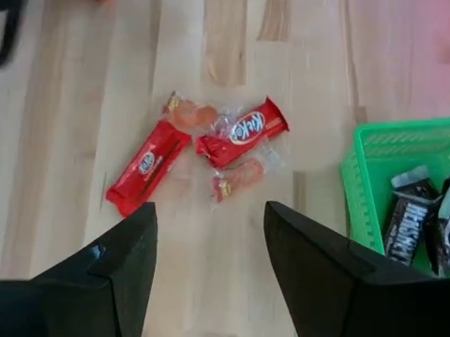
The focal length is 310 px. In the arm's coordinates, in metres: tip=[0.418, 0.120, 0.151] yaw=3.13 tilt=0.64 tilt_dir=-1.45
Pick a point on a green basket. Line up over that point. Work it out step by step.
Green basket: pixel (446, 143)
Going straight down, the gripper lands at: (220, 238)
Offset right in the image ~ 0.184 m
Offset up in the image ~ 0.073 m
Image right, in the arm's axes = (cos(yaw), sin(yaw)) = (cos(3.13), sin(3.13)) = (-1.000, 0.012)
Image up, in the arm's axes = (-sin(yaw), cos(yaw)) = (-0.012, -1.000)
Move = offset right * image right + offset up * image up = 0.184 * (-1.000, 0.012) + 0.073 * (-0.012, -1.000) = (-0.185, -0.071) m
Target = tip + move = (0.418, 0.120) + (-0.185, -0.071) = (0.233, 0.049) m
Distance to move = sqrt((-0.185)**2 + (-0.071)**2) = 0.198 m
Lined up before the move (within 0.02 m)? 0.198 >= 0.02, so no
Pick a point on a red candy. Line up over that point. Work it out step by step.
Red candy: pixel (129, 192)
Going straight down, the gripper lands at: (220, 238)
Offset right in the image ~ -0.075 m
Offset up in the image ~ 0.039 m
Image right, in the arm's axes = (cos(yaw), sin(yaw)) = (cos(3.13), sin(3.13)) = (-1.000, 0.012)
Image up, in the arm's axes = (-sin(yaw), cos(yaw)) = (-0.012, -1.000)
Move = offset right * image right + offset up * image up = -0.075 * (-1.000, 0.012) + 0.039 * (-0.012, -1.000) = (0.075, -0.040) m
Target = tip + move = (0.418, 0.120) + (0.075, -0.040) = (0.493, 0.080) m
Distance to move = sqrt(0.075**2 + (-0.040)**2) = 0.085 m
Lined up before the move (within 0.02 m)? 0.085 >= 0.02, so no
